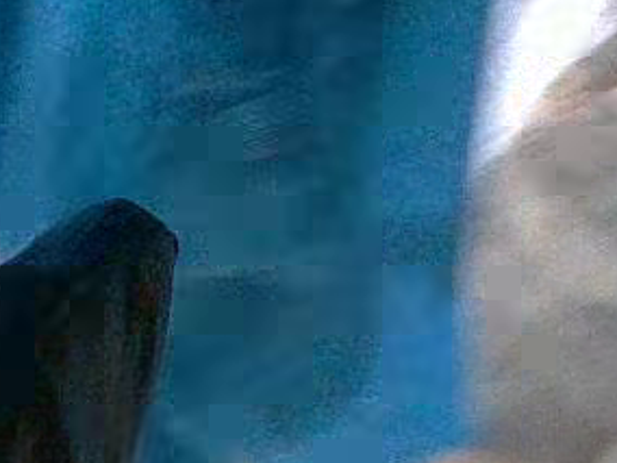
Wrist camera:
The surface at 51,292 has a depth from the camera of 7.6 centimetres.
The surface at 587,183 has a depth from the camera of 91.4 centimetres.
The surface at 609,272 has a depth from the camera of 86.5 centimetres.
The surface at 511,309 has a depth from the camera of 82.9 centimetres.
